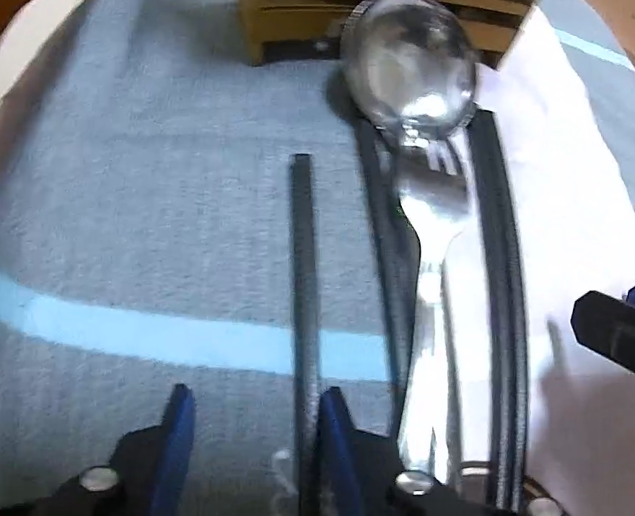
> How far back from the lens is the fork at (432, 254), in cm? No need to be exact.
14 cm
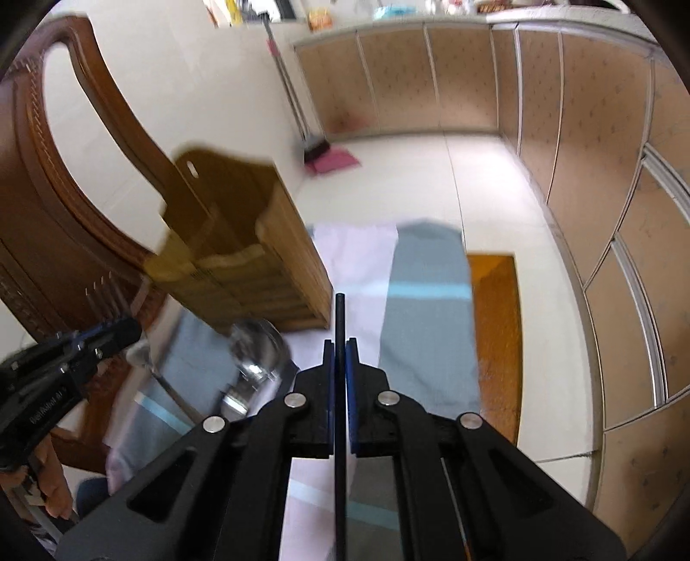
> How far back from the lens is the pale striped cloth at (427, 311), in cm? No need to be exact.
26 cm
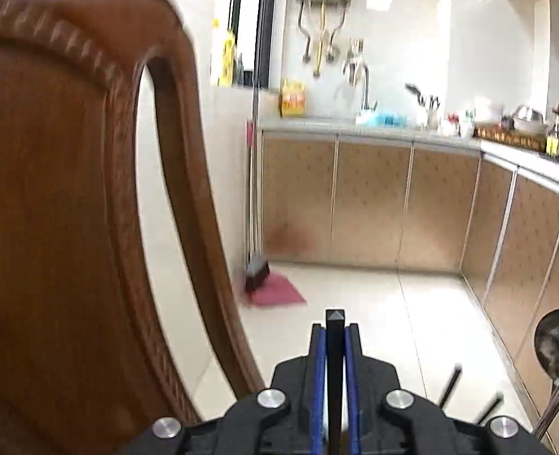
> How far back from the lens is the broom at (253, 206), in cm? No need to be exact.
159 cm
